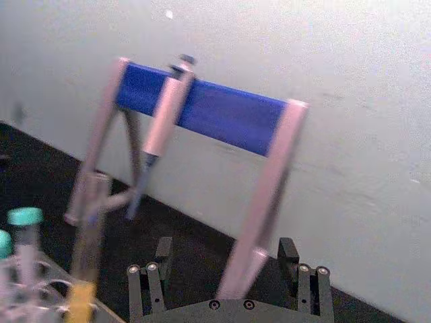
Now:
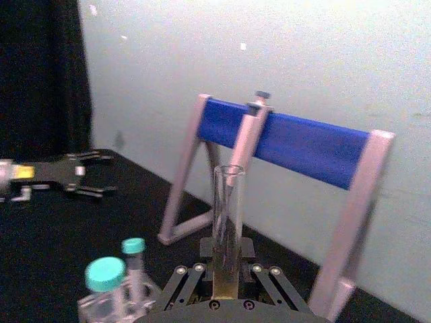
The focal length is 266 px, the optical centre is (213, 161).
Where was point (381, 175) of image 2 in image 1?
[295, 143]
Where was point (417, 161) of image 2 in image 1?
[323, 137]
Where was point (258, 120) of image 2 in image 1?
[181, 85]
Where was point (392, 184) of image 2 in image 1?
[302, 158]
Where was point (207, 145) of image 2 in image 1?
[126, 114]
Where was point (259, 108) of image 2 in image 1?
[183, 72]
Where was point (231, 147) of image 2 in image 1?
[152, 115]
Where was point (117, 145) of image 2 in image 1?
[15, 118]
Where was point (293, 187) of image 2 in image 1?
[214, 163]
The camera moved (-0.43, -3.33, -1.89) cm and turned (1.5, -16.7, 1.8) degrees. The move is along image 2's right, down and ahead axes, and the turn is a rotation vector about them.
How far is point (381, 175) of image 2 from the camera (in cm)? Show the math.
In image 1: (295, 143)
Lens distortion: small
Without the rotation = (295, 143) rotated by (-1.5, 16.7, -1.8) degrees = (390, 144)
Disparity in y = 144 - 175 = -31 px
Pixels from centre = 144 - 161 = -17 px
Depth = (focal length * move down - pixels from centre * move ahead) / disparity = (266 * (-3.33) - (-17) * (-1.89)) / (-31) = (-885.78 - 32.13) / (-31) = -917.91 / (-31) = 29.6 cm
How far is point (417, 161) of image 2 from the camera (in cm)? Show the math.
In image 1: (323, 137)
Lens distortion: small
Without the rotation = (323, 137) rotated by (-1.5, 16.7, -1.8) degrees = (428, 135)
Disparity in y = 135 - 161 = -26 px
Pixels from centre = 135 - 161 = -26 px
Depth = (focal length * move down - pixels from centre * move ahead) / disparity = (266 * (-3.33) - (-26) * (-1.89)) / (-26) = (-885.78 - 49.14) / (-26) = -934.92 / (-26) = 36.0 cm
